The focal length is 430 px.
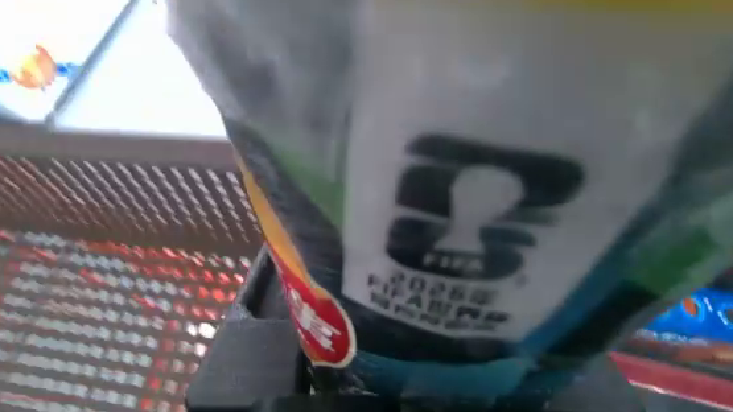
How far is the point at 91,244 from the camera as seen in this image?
12.37 inches

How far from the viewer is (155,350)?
274 millimetres

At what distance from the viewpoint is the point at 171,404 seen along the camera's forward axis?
0.848ft

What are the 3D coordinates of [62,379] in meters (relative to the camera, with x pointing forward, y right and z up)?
(0.272, -0.193, -0.111)

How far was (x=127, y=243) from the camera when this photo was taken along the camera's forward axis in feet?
1.01

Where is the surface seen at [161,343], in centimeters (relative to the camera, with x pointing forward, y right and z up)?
(27.5, -13.0, -8.8)

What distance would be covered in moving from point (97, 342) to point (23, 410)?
0.06 m

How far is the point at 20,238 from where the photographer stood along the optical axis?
0.32 metres

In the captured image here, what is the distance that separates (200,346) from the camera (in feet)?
0.89

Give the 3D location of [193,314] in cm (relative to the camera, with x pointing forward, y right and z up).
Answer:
(28.0, -11.1, -7.0)

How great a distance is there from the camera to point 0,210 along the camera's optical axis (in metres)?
0.31

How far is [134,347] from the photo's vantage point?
276 mm

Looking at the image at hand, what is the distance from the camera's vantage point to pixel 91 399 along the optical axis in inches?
10.41
